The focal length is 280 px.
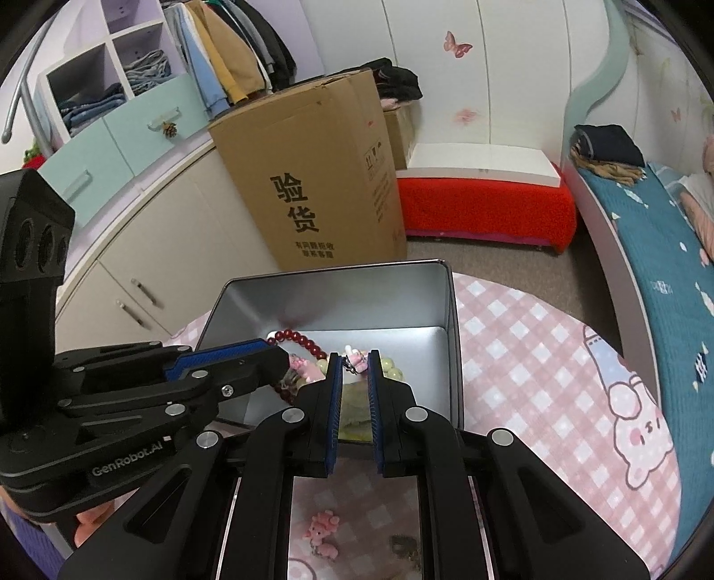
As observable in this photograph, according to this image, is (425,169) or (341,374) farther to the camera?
(425,169)

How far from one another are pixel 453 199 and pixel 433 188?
0.307 feet

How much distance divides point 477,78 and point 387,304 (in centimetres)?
126.9

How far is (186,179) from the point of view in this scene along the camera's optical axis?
658 mm

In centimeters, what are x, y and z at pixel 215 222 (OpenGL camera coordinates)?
(-44.3, 24.1, -79.6)

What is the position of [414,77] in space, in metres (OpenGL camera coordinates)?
(0.255, 0.895, -0.839)

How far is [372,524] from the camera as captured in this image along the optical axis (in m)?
0.118

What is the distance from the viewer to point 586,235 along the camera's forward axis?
1.032 m

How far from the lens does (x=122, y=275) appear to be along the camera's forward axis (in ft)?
1.702

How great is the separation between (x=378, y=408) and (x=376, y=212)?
78.2 cm

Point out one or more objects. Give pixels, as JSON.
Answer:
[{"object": "open metal tin", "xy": [450, 339]}, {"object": "chain", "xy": [354, 359]}]

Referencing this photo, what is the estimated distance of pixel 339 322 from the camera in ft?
0.659

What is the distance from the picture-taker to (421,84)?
94.2cm

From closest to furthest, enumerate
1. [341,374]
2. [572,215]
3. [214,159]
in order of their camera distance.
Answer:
[341,374], [214,159], [572,215]

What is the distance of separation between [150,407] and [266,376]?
0.065 m

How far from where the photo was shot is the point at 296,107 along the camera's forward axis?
20.98 inches

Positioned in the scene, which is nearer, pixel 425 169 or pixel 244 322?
pixel 244 322

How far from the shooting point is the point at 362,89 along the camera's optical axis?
0.616 meters
